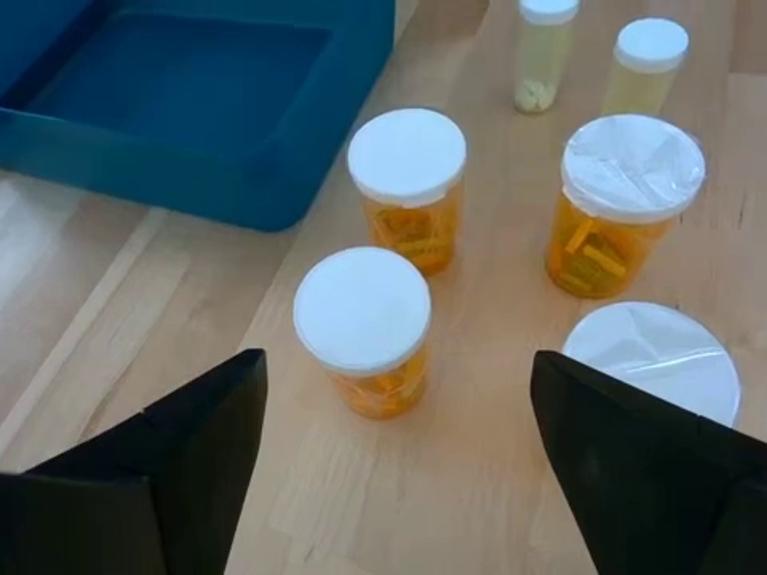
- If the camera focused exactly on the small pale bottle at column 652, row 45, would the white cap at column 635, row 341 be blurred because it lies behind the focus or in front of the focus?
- in front of the focus
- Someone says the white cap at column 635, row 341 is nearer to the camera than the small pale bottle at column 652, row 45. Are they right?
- yes
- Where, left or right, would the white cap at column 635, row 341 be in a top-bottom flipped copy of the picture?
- right
